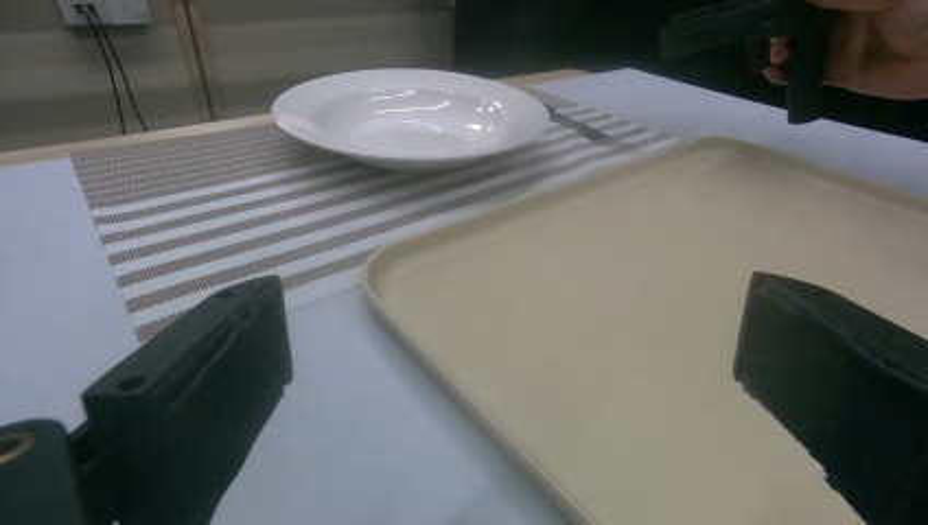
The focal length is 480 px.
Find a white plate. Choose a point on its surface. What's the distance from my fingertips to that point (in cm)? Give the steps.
Where the fingertips would meet: at (504, 294), depth ≈ 11.4 cm
White plate: at (408, 119), depth ≈ 43.0 cm
Ahead = object depth - fingertip depth = 43.0 - 11.4 = 31.6 cm
Right of the fingertips ≈ -6.0 cm
Down from the fingertips ≈ -13.8 cm
Straight-line distance = √(ahead² + right² + down²) = √(31.6² + (-6.0)² + (-13.8)²) = 35.0 cm
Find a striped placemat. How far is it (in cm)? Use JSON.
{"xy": [230, 206], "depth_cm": 29.7}
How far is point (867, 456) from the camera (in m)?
0.065
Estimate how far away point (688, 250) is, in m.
0.285
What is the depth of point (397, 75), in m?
0.451
